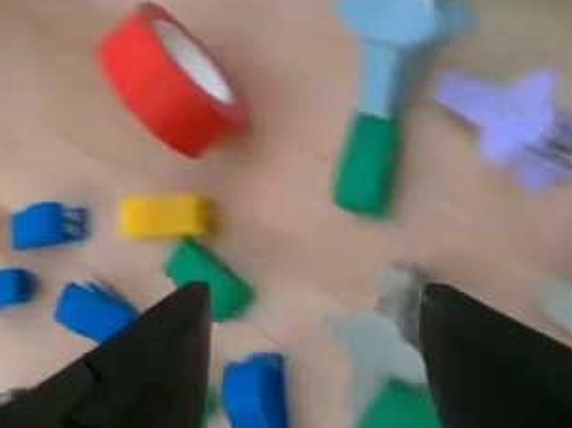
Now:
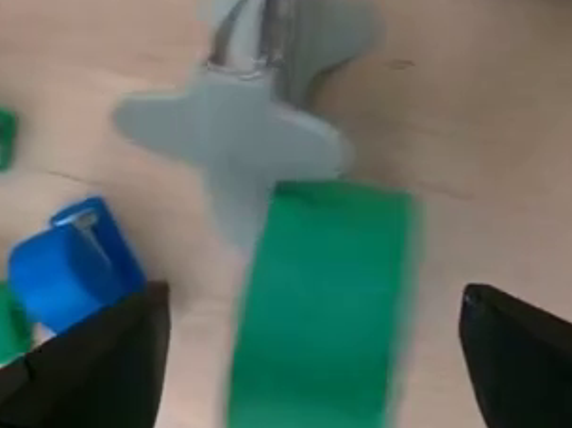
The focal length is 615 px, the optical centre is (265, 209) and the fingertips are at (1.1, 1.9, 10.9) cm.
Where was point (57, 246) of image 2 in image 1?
[255, 374]
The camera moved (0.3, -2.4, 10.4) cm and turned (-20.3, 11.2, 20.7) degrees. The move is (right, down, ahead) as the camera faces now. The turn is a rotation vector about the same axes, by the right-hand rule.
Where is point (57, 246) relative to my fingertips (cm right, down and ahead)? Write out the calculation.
In image 1: (255, 374)
Lens distortion: small
With the camera's turn undone = (255, 374) rotated by (20.3, -11.2, -20.7) degrees = (156, 172)
Shift in x = 156 - 57 = 99 px
Pixels from centre = 156 - 265 = -109 px
Depth = (focal length * move right - pixels from centre * move ahead) / shift = (615 * 0.3 - (-109) * 10.4) / 99 = (184.5 - (-1133.6)) / 99 = 1318.1 / 99 = 13.3 cm
Right of the camera = (x - centre x) * depth / focal length = (57 - 265) * 13.3 / 615 = -4.5 cm
Down from the camera = (y - centre y) * depth / focal length = (246 - 209) * 13.3 / 615 = 0.8 cm
Offset = (right, down, depth) - fingertips = (-4.5, 0.8, 13.3) - (1.1, 1.9, 10.9) = (-5.6, -1.1, 2.4) cm
Between the fingers? no
